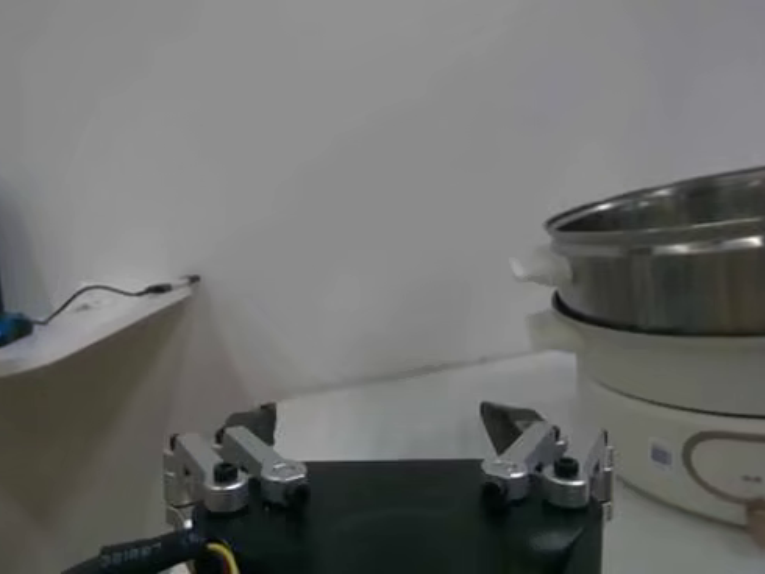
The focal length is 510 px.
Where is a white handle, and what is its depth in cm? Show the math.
Location: (540, 267)
Edge pixels: (511, 259), (571, 270)
Apparent size = √((571 - 511)² + (270 - 259)²) = 61 px
Actual size ≈ 5.2 cm
Depth = focal length · actual size / apparent size = 510 · 5.2 / 61 = 43.5 cm
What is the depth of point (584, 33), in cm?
66.5
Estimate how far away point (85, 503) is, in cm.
92.8
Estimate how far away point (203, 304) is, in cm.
81.9
